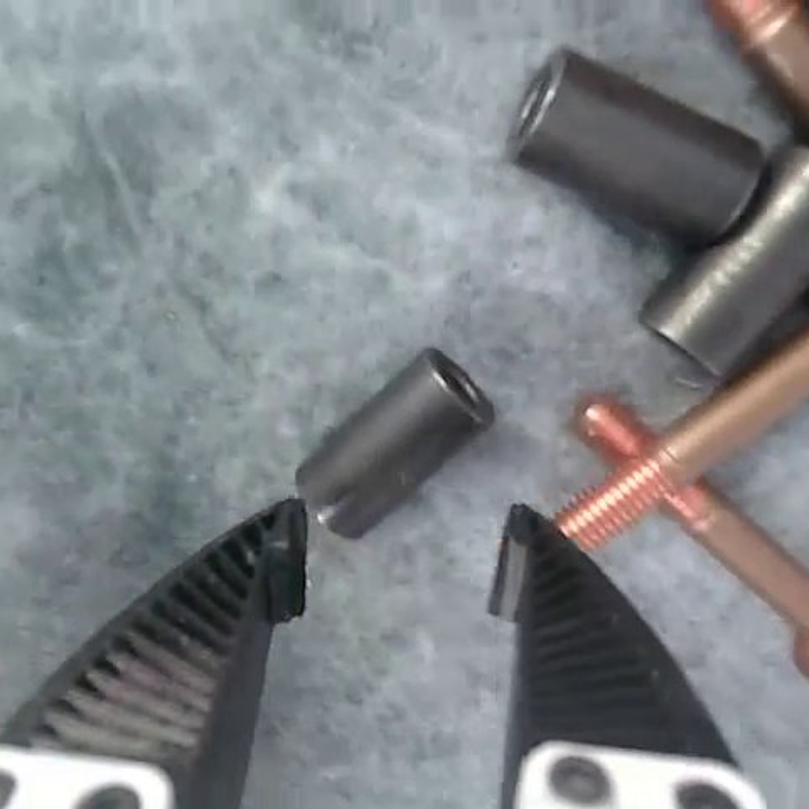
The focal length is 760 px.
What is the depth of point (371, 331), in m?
0.137
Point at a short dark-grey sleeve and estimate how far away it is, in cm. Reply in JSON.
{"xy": [398, 442], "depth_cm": 13.4}
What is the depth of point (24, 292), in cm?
13.9
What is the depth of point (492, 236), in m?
0.129
